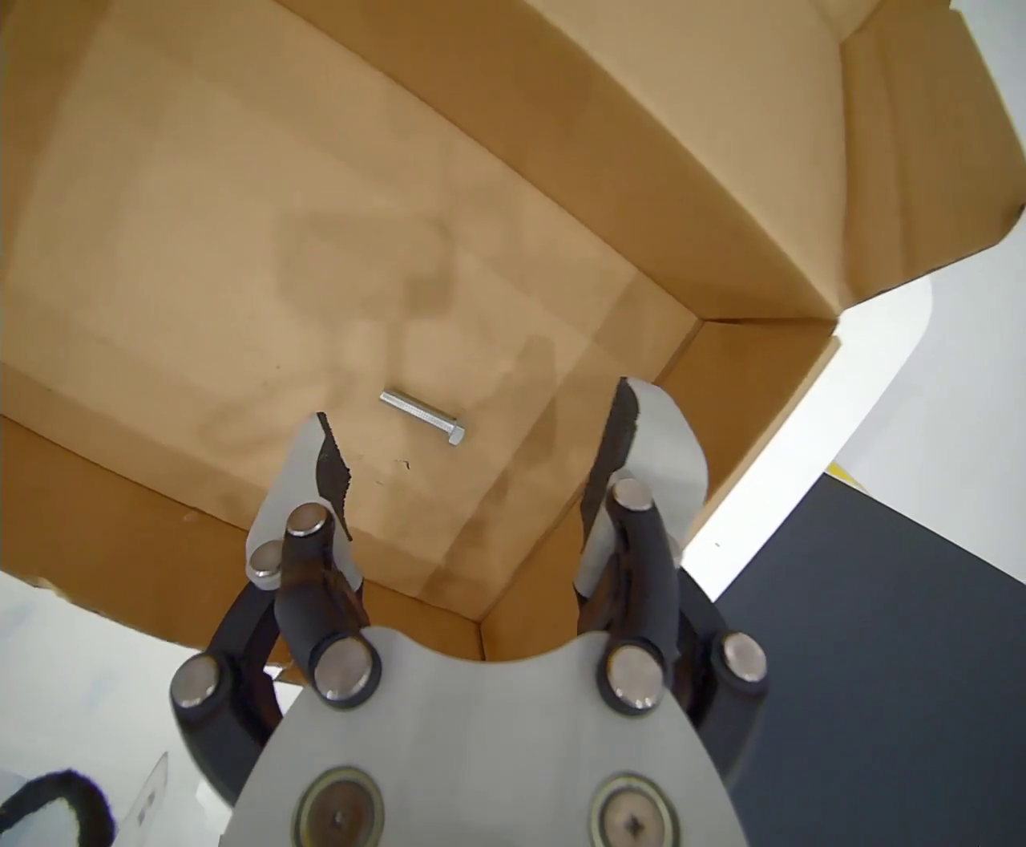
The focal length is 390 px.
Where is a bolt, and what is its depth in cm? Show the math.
Position in the image: (422, 417)
Edges: (386, 389), (463, 438)
Size in the image = √((463 − 386)² + (438 − 389)²) = 91 px
Real size ≈ 4.0 cm
Distance = focal length × real size ÷ size in the image = 390 × 4.0 ÷ 91 = 17.1 cm
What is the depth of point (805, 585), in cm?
67.7
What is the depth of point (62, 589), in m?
0.120
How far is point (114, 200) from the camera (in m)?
0.138
